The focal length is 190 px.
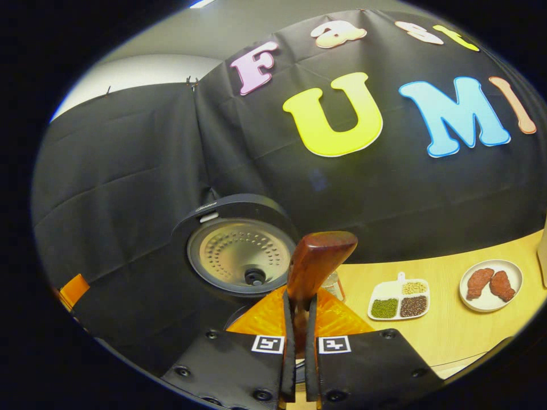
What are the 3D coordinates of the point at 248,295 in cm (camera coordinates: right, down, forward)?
(-5.2, 18.7, 30.0)

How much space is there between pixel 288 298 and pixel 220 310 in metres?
0.975

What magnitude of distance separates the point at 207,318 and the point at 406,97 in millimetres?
1399

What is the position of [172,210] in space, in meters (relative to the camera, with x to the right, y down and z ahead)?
(-0.480, 0.026, 0.777)

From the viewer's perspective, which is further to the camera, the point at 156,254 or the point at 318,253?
the point at 156,254

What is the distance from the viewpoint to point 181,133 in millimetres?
834

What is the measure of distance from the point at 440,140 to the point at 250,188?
0.720 meters

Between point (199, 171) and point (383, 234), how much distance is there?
86.0 centimetres

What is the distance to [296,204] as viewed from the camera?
68.0 centimetres

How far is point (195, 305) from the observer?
78.0cm

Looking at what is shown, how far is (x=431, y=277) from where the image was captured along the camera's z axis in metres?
0.321

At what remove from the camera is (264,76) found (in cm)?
61.0

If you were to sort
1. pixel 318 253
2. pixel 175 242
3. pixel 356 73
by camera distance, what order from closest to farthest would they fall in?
pixel 318 253 → pixel 175 242 → pixel 356 73

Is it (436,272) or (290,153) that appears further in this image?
(290,153)

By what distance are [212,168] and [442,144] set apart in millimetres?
930

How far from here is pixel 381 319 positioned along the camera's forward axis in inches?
11.14

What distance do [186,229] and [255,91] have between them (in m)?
0.720

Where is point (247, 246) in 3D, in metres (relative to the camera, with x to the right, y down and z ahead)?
(-0.042, 0.073, 0.281)

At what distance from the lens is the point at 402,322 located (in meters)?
0.247

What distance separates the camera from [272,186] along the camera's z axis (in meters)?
0.714

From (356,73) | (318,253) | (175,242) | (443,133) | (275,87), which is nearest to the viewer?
(318,253)

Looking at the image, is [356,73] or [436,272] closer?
[436,272]

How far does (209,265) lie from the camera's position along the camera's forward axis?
28.8 centimetres
